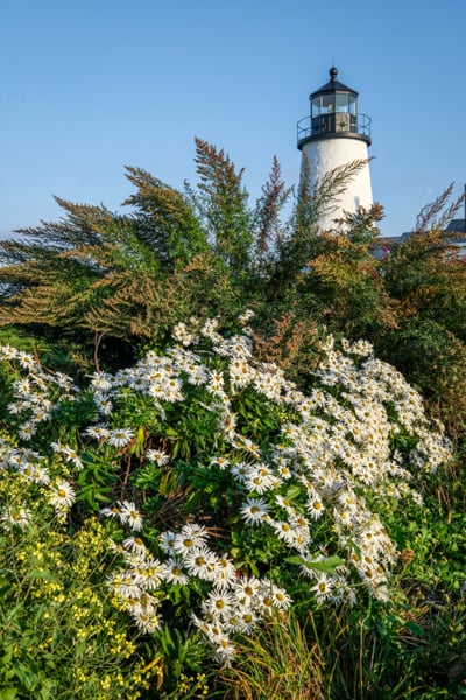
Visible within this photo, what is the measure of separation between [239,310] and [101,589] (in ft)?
8.35

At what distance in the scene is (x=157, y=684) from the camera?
224 centimetres

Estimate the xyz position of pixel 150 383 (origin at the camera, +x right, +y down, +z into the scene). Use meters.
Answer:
(-0.38, 0.16, 3.18)

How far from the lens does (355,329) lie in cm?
511

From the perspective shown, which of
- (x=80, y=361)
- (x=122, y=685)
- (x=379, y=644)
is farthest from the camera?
(x=80, y=361)

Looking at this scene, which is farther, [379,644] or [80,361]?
[80,361]

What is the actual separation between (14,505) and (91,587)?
0.38 meters

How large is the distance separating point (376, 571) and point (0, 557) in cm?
149

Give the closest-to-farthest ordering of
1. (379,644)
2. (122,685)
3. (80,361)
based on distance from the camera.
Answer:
(122,685)
(379,644)
(80,361)

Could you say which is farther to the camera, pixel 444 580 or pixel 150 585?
pixel 444 580

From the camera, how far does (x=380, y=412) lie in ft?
13.3

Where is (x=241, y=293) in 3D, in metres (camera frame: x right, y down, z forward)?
(0.06, -0.41, 4.93)

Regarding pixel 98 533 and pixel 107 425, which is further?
pixel 107 425

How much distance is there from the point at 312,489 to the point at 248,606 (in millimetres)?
556

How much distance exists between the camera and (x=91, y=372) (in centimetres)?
427

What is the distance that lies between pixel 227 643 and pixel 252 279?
10.6 ft

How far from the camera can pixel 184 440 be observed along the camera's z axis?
10.3ft

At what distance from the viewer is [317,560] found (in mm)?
2533

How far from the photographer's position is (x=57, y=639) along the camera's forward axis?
6.68ft

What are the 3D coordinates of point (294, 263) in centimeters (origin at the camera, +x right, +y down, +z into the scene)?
(46, -66, 515)

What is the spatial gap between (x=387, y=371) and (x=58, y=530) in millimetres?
2446

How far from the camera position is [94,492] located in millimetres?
2676

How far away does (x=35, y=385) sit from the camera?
11.8 ft
